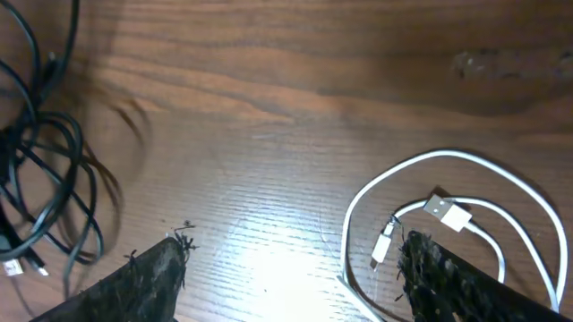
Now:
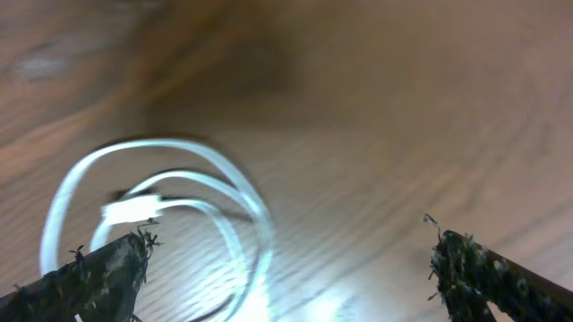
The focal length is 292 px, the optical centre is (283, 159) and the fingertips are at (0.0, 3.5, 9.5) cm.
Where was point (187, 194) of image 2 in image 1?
[491, 232]
